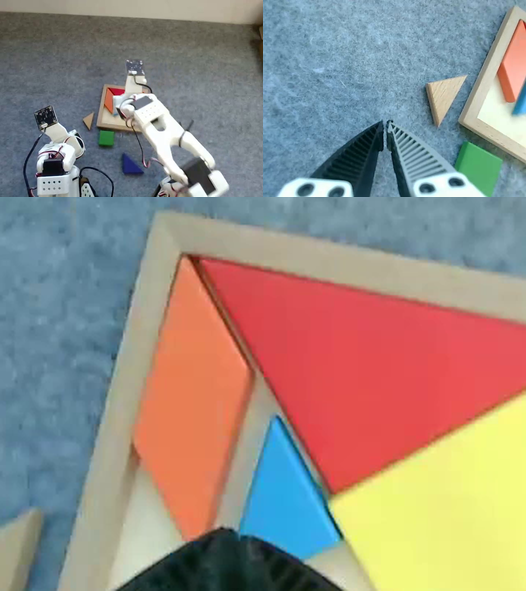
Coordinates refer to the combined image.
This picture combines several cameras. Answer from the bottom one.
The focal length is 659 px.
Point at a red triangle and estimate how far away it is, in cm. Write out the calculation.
Location: (381, 373)
Edge pixels: (363, 479), (401, 298)
Apparent span = sqrt((401 - 363)**2 + (479 - 298)**2) = 185 px
Physical span ~ 4.3 cm
Depth = focal length * physical span / apparent span = 659 * 4.3 / 185 = 15.3 cm
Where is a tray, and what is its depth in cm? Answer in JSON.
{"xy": [381, 262], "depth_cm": 15.4}
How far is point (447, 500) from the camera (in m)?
0.15
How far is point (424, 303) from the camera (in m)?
0.15
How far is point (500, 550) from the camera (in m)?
0.15
